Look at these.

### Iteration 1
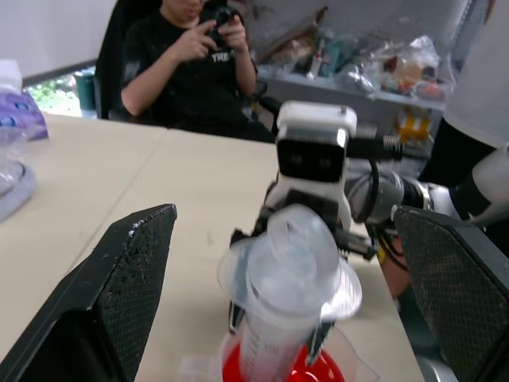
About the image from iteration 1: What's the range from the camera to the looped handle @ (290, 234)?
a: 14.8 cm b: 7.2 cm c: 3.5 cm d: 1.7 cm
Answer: a
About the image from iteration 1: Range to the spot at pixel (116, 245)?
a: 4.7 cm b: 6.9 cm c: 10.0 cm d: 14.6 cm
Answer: b

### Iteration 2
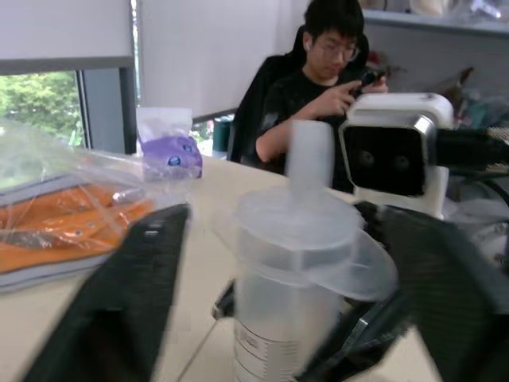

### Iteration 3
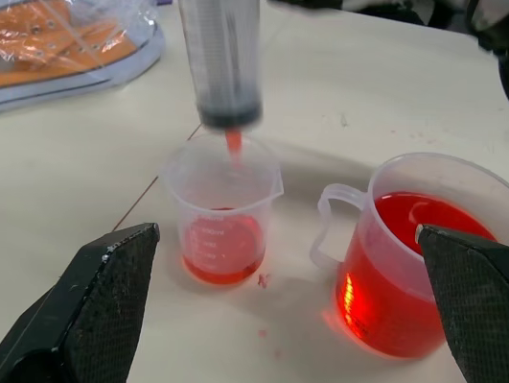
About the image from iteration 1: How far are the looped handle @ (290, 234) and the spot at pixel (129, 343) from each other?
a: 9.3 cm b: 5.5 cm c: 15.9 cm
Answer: a
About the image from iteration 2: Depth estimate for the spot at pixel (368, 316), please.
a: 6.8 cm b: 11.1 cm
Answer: b
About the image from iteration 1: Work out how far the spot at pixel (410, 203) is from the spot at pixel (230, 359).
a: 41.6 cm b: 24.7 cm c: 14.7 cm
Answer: b
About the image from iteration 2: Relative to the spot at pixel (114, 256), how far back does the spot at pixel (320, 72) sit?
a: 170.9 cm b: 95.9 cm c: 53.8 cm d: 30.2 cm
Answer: b
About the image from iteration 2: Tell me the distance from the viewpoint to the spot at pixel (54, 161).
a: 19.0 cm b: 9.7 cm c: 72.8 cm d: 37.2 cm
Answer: d
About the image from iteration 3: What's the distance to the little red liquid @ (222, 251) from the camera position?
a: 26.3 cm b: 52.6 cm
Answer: a
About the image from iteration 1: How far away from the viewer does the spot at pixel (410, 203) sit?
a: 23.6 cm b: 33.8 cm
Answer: b
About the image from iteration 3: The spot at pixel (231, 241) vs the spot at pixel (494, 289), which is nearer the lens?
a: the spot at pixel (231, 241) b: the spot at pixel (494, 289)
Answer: b
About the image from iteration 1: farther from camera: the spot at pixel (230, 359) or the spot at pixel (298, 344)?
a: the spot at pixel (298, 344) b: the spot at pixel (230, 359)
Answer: b
